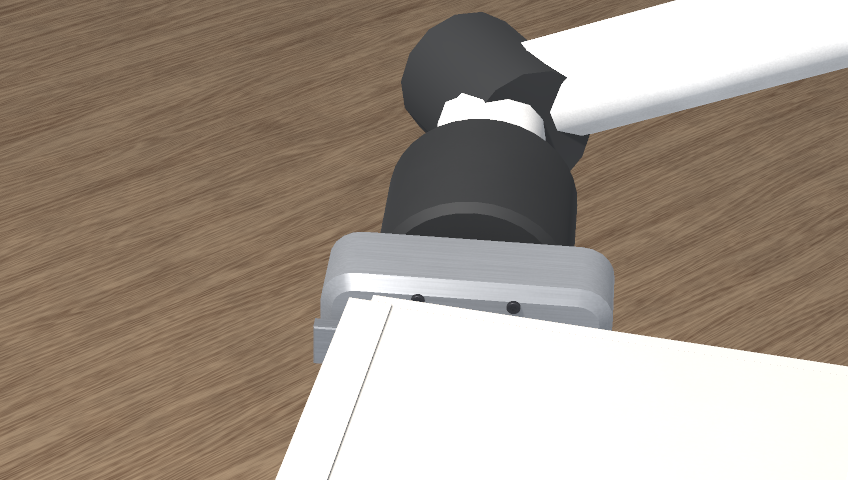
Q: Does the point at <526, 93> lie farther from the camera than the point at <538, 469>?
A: Yes
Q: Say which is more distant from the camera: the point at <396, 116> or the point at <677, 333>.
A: The point at <396, 116>
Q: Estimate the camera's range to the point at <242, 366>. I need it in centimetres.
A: Approximately 248 centimetres
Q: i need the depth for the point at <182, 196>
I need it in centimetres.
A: Approximately 283 centimetres
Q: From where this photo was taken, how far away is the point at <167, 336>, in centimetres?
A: Approximately 253 centimetres
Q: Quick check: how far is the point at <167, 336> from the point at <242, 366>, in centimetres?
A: Approximately 10 centimetres
